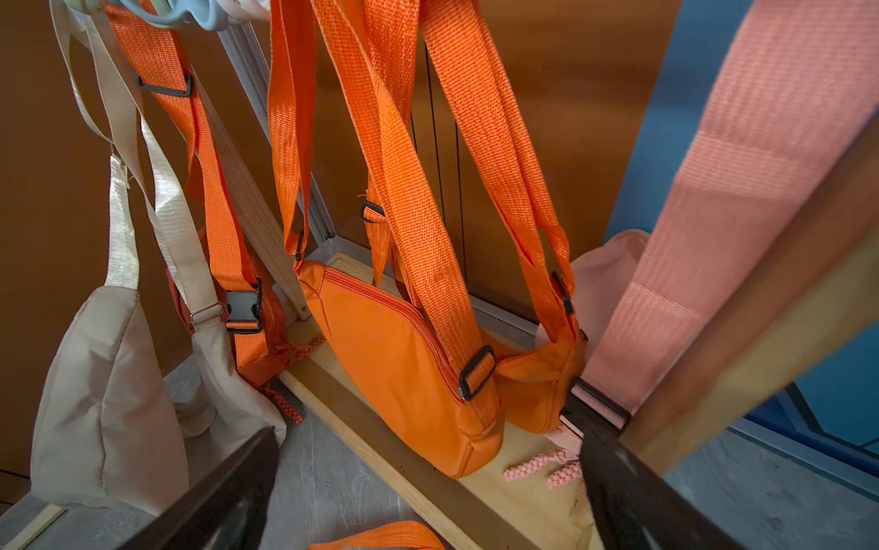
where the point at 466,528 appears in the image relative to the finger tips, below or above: below
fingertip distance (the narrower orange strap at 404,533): 34.6 cm
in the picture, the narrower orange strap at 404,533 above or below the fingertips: below
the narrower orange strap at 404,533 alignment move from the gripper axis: 3.1 cm to the left and 32.1 cm down
